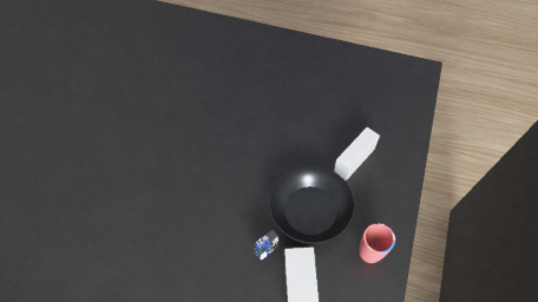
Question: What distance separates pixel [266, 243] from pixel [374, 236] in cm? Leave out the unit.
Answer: 20.8

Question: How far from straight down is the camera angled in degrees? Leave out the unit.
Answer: 32

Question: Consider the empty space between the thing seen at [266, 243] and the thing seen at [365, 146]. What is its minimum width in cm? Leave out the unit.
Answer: 19.7

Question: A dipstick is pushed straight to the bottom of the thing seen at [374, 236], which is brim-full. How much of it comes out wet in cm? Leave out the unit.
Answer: 7.7

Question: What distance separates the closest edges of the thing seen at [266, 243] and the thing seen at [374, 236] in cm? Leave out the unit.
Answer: 15.0

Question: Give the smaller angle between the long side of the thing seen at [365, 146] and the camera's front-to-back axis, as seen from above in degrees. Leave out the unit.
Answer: 45

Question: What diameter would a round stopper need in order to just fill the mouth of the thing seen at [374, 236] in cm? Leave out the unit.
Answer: 4.9

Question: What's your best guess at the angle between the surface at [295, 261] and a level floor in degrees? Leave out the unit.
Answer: 0

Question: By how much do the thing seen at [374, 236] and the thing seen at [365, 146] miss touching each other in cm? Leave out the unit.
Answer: 13.2

